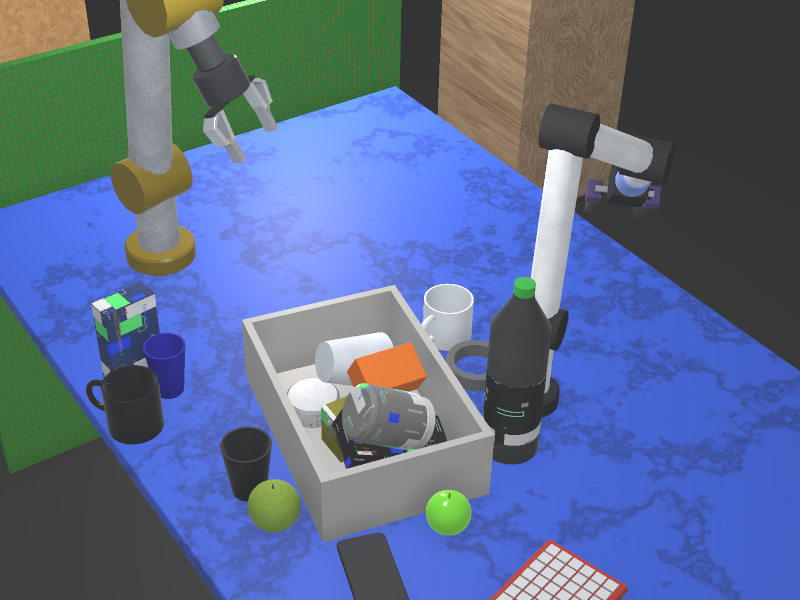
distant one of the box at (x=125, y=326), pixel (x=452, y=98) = pixel (x=452, y=98)
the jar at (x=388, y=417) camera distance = 1.7 meters
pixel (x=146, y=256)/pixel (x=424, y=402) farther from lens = pixel (x=146, y=256)
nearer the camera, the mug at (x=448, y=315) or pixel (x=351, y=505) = pixel (x=351, y=505)
